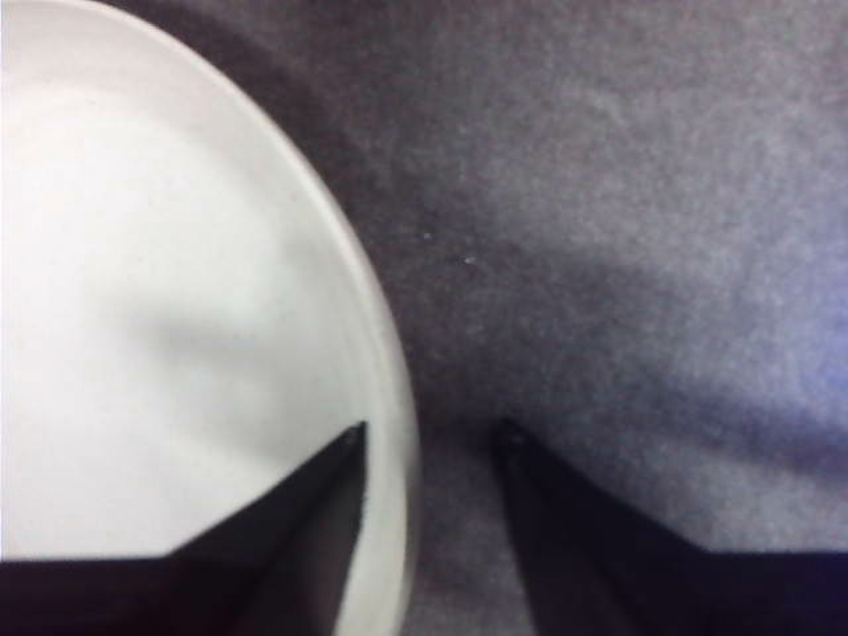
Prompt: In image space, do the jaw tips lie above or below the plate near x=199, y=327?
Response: below

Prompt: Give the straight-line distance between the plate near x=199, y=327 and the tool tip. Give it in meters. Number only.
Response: 0.063

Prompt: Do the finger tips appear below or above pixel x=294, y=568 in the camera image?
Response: above

